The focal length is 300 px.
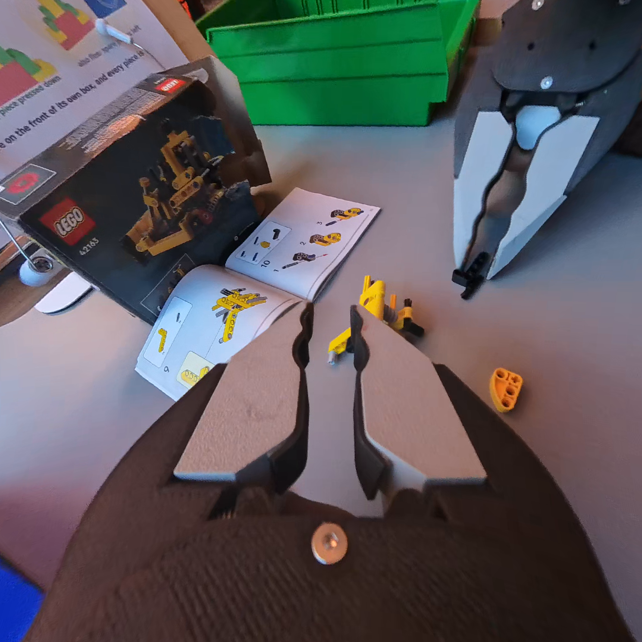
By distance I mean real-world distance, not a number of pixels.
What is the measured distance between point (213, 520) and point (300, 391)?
0.036 m

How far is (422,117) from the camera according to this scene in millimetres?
338

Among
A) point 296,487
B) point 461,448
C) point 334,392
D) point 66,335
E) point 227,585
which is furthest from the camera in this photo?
point 66,335

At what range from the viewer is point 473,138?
20.3 cm

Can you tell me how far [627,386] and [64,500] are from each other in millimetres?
357

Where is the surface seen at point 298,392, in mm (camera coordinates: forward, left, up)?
(84, 6, -20)

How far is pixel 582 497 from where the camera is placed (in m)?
0.143

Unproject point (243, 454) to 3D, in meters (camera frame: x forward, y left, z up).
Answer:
(0.067, 0.018, -0.031)

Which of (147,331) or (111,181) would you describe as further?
(147,331)

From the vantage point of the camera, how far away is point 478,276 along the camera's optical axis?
0.221m

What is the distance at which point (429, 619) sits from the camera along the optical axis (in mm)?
40

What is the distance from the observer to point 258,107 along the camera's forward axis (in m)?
0.406

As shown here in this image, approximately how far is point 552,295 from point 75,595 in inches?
10.30

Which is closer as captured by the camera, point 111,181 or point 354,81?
point 111,181

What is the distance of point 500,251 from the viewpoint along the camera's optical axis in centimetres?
20.4

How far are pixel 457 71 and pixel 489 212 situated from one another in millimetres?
202

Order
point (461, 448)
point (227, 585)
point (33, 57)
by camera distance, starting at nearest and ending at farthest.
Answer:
point (227, 585), point (461, 448), point (33, 57)

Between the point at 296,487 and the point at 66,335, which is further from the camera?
the point at 66,335

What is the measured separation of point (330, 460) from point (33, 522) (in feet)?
0.651

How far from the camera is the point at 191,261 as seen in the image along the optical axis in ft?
0.852

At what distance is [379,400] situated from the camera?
0.264ft

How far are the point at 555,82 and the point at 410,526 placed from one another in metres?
0.244

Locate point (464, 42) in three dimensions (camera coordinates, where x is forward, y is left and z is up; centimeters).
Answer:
(34.3, -16.0, 30.8)
